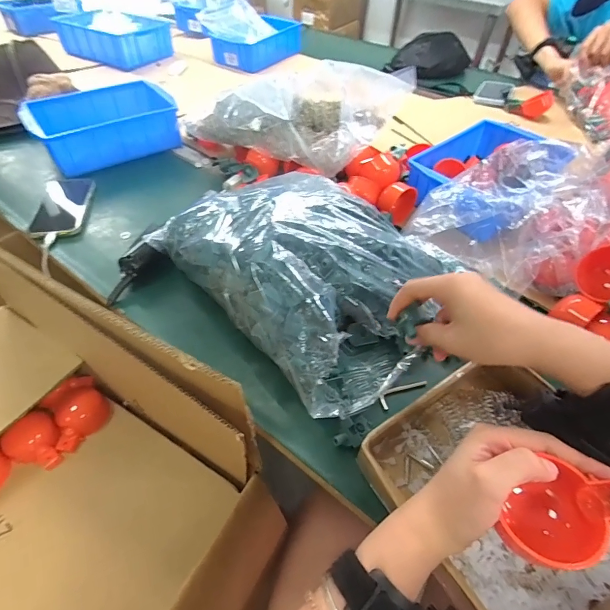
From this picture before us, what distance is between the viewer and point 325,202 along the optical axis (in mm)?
454

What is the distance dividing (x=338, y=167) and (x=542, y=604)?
562 millimetres

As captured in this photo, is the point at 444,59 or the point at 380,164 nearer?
the point at 380,164

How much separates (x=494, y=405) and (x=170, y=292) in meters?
0.408

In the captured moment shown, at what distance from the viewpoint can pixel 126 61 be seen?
1.035 m

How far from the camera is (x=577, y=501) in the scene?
0.804 ft

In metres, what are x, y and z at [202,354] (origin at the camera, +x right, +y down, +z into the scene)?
(-0.119, 0.058, 0.433)

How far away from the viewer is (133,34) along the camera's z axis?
100.7 centimetres

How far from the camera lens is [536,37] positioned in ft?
3.166

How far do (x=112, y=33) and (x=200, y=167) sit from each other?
2.114 feet

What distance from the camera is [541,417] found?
293 millimetres

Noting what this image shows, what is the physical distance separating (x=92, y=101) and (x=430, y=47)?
86.7 cm

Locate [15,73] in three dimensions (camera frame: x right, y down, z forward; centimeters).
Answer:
(-62.8, -50.2, 80.3)

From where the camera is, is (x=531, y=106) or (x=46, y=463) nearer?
(x=46, y=463)

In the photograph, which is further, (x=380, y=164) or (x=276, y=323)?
(x=380, y=164)

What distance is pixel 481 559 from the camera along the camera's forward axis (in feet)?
0.957

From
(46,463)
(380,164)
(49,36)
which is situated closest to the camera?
(46,463)

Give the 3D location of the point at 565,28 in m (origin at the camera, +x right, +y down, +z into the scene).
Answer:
(0.726, -0.770, 1.034)

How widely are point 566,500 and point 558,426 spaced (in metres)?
0.057

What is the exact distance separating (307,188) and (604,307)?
1.203ft

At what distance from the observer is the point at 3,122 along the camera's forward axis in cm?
75.2

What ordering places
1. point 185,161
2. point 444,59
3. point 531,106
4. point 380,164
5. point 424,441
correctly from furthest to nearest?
1. point 444,59
2. point 531,106
3. point 185,161
4. point 380,164
5. point 424,441

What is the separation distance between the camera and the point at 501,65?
2098 millimetres
